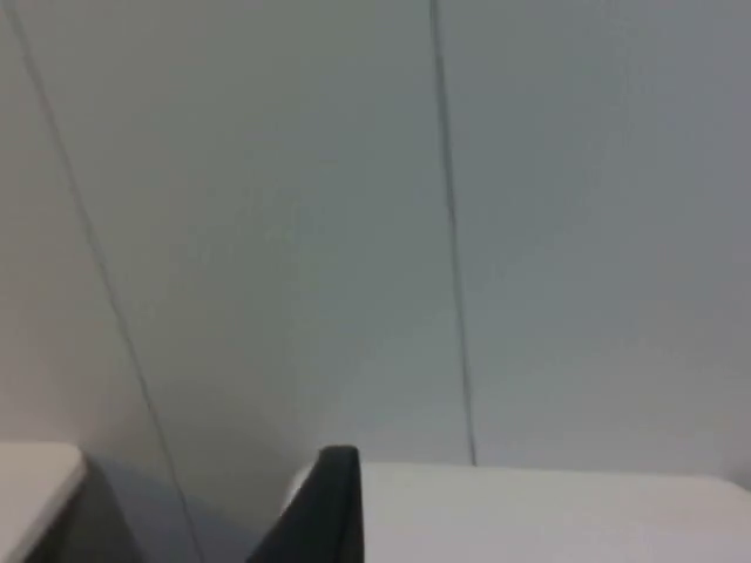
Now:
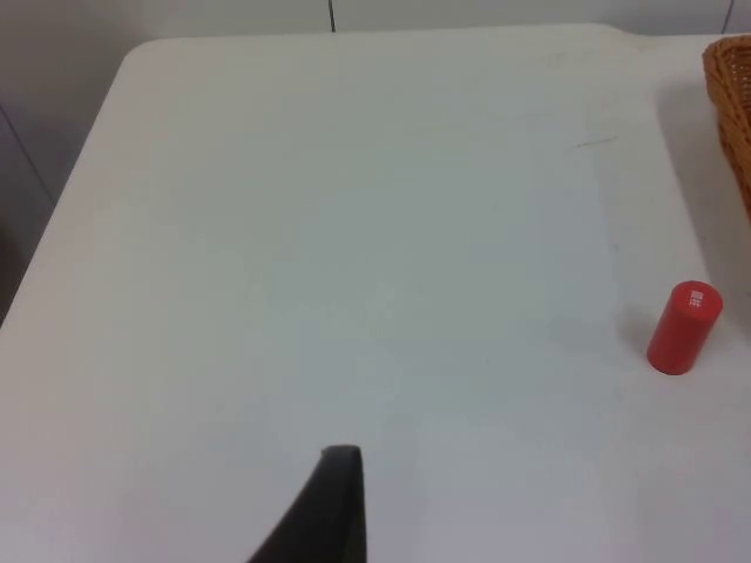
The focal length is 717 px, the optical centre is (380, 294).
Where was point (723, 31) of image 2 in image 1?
out of view
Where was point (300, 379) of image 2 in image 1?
out of view
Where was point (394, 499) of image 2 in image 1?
out of view
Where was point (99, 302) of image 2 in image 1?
out of view
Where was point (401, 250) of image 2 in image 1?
out of view
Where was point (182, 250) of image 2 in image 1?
out of view
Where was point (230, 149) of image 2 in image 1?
out of view
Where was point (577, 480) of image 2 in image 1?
out of view
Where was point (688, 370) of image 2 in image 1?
out of view
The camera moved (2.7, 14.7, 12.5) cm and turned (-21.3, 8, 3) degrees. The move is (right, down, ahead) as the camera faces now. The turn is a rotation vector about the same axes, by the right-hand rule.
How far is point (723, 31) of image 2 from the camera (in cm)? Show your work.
Same point in image 1: out of view, so can't triangulate
Depth: about 75.6 cm
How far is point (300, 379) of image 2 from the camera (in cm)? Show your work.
Same point in image 1: out of view, so can't triangulate
Depth: about 46.8 cm
